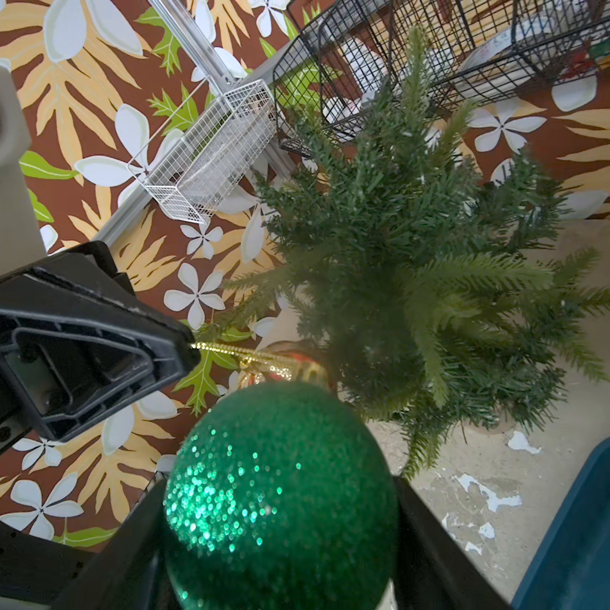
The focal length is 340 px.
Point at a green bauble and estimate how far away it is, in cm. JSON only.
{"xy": [280, 502], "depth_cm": 6.7}
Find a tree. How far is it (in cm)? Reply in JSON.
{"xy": [439, 323], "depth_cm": 22.4}
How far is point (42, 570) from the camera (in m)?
0.416
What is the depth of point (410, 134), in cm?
21.0
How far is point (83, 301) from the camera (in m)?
0.127
